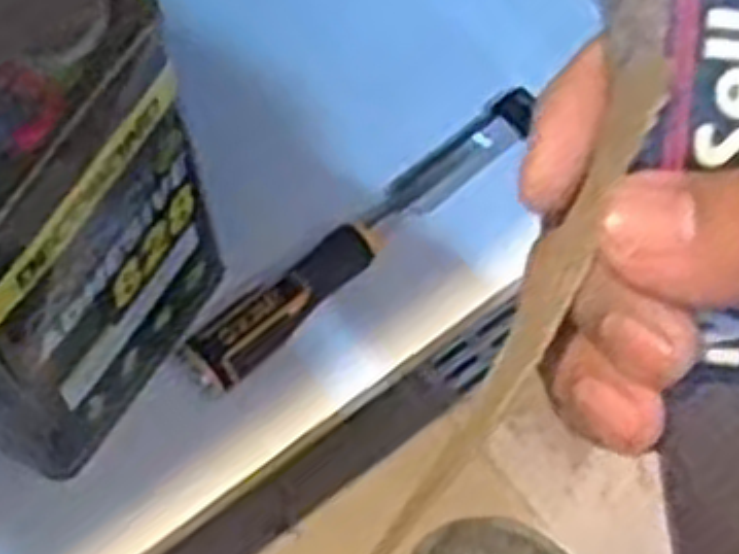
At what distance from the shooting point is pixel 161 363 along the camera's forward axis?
847mm

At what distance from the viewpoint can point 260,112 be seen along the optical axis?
93.5 centimetres

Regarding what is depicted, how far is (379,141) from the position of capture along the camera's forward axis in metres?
0.944

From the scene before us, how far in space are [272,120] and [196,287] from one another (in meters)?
0.147

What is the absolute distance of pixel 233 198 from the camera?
947 millimetres

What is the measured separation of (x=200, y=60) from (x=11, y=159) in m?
0.301

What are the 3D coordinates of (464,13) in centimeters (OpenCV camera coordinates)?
(5.7, -15.9, 91.1)

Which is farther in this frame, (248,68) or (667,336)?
(248,68)

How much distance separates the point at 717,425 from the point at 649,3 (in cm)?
8.1

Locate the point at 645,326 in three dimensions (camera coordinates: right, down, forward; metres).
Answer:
(0.049, 0.009, 0.267)

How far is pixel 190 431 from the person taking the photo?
854 millimetres

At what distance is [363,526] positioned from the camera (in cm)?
95.6

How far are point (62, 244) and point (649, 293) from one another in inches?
17.94

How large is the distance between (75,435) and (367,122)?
0.937ft

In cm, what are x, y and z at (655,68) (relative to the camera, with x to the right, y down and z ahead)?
(5.0, -3.6, 26.4)

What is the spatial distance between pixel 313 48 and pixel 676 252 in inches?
27.02

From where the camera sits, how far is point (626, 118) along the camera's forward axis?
0.267m

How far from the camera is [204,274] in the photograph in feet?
2.752

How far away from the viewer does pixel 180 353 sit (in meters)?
0.852
